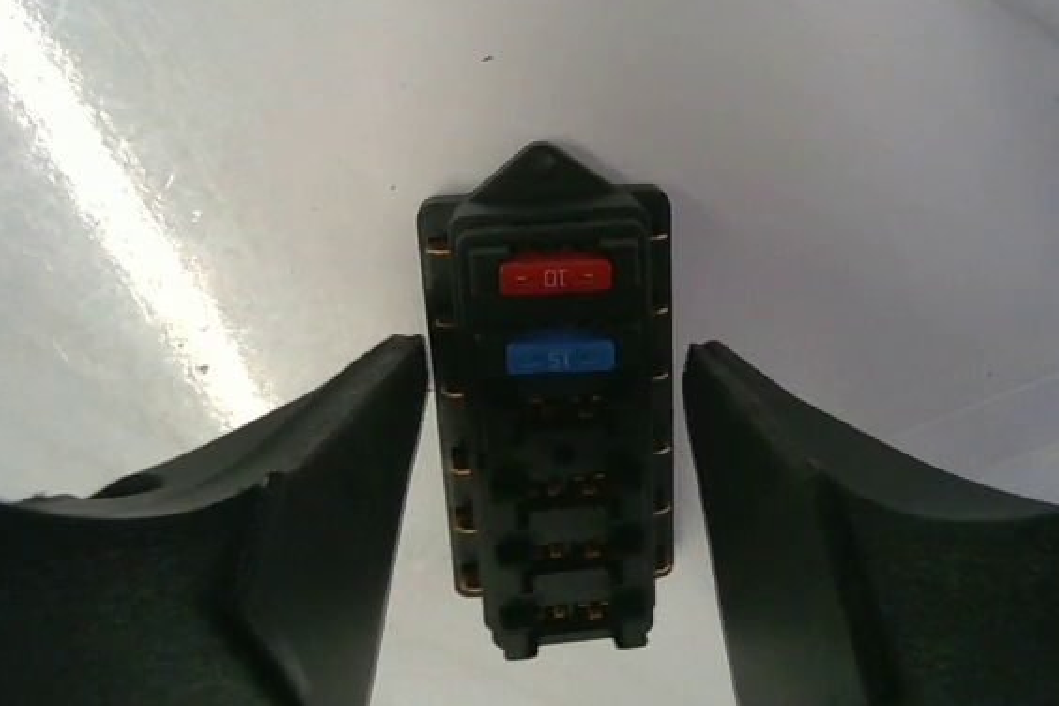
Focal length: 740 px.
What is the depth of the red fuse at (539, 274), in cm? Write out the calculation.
Physical size ≈ 1.9 cm
Edge pixels: (500, 274), (611, 274)
Size in pixels = 611 − 500 = 111 px
Distance from the camera = focal length × physical size / size in pixels = 740 × 1.9 / 111 = 12.7 cm
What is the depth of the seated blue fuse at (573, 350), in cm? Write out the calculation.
Physical size ≈ 1.9 cm
Edge pixels: (505, 353), (614, 349)
Size in pixels = √((614 − 505)² + (353 − 349)²) = 109 px
Distance from the camera = focal length × physical size / size in pixels = 740 × 1.9 / 109 = 12.9 cm
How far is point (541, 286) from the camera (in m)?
0.13
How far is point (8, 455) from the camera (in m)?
0.16
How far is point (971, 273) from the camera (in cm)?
17.1
